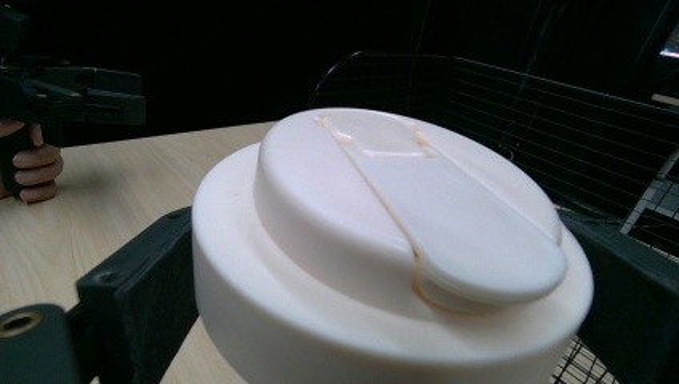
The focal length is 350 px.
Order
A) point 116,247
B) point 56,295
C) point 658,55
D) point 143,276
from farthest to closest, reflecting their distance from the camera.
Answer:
point 658,55 > point 116,247 > point 56,295 > point 143,276

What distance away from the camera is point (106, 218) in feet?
1.047

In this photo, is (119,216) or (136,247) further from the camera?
(119,216)

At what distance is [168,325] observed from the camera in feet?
0.237

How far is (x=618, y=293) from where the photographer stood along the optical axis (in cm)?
6.9

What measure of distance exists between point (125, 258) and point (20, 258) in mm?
286

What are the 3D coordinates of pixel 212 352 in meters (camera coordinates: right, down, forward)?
(-0.081, 0.103, 0.222)

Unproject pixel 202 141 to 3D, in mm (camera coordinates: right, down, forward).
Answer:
(-194, -72, 494)

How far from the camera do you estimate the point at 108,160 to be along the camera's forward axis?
16.07 inches

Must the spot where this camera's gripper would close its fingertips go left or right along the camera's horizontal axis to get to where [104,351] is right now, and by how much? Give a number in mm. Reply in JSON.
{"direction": "left", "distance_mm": 49}

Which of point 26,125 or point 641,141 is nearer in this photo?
point 26,125

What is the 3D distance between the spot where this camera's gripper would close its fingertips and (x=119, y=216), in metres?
0.301

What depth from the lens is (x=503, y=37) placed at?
1.432 m

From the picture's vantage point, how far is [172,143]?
1.562ft

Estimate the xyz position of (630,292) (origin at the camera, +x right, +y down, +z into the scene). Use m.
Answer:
(0.057, 0.020, 0.067)

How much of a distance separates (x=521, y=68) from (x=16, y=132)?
162.2 cm

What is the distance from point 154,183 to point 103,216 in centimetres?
7.2

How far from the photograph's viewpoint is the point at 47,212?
0.315m

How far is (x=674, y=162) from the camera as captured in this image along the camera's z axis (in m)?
1.477

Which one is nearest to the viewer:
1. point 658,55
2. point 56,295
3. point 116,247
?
point 56,295

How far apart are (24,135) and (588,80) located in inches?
69.06

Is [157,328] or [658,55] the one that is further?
[658,55]

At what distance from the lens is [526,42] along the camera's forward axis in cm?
139.8

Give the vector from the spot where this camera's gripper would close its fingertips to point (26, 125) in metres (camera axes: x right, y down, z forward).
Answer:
(-0.272, -0.063, 0.179)

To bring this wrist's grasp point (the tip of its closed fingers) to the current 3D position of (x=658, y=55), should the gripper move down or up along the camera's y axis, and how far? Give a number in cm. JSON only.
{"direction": "up", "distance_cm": 55.7}

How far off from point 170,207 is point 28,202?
0.121 meters

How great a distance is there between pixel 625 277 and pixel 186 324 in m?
0.094
